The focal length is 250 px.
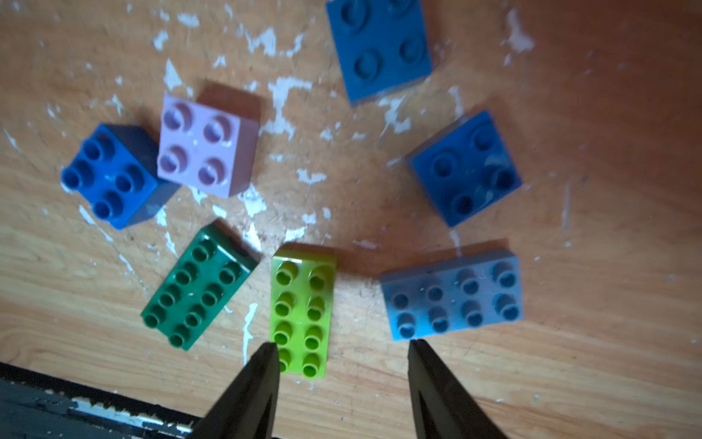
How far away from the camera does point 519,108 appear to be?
10.7 cm

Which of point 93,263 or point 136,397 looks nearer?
point 93,263

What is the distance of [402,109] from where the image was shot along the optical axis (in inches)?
4.33

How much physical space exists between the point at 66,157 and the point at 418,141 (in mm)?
178

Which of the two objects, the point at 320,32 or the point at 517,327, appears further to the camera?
the point at 517,327

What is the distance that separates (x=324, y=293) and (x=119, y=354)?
0.143 meters

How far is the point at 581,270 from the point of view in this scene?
122mm

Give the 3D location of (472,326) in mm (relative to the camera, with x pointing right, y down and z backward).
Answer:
(62, 51, -118)

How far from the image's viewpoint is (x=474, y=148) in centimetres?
9.0

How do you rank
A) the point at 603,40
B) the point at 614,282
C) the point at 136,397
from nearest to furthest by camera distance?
the point at 603,40 → the point at 614,282 → the point at 136,397

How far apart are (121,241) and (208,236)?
58 mm

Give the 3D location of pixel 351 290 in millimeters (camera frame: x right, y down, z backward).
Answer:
(5, 39, -134)

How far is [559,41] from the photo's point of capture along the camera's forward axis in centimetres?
10.0

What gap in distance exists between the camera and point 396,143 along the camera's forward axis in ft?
0.373

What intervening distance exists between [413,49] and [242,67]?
74 mm

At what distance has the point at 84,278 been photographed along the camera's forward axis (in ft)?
0.471

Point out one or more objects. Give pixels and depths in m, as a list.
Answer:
- light-blue plate [452,300]: 0.120 m

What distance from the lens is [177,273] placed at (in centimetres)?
12.5
